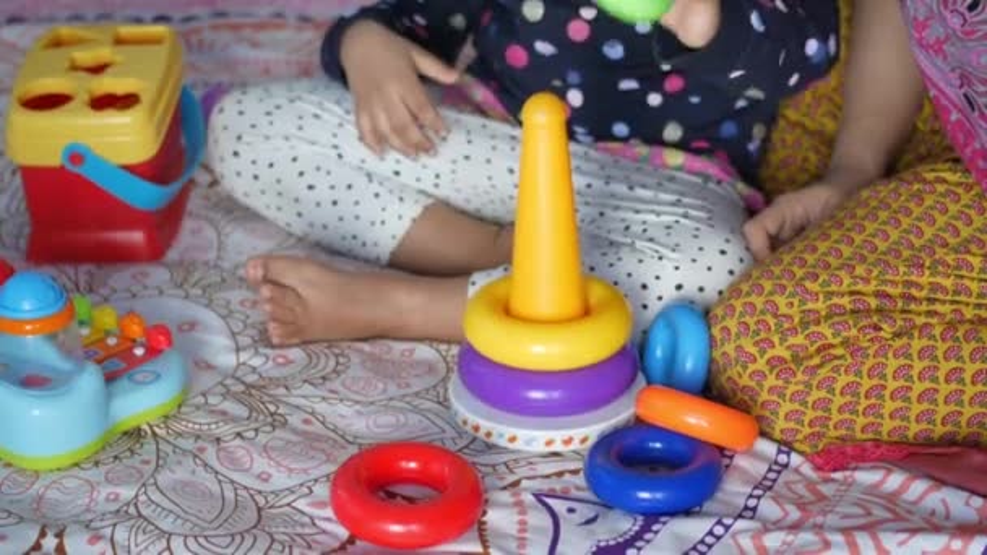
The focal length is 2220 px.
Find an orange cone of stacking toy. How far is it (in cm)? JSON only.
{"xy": [546, 221], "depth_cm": 146.5}
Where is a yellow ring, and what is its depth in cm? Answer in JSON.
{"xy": [547, 335], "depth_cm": 145.5}
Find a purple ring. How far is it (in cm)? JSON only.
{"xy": [547, 383], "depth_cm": 146.7}
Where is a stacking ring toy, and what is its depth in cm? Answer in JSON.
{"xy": [539, 425], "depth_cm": 147.0}
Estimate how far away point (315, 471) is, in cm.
145.2
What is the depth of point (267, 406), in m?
1.527
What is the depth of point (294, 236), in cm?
176.8
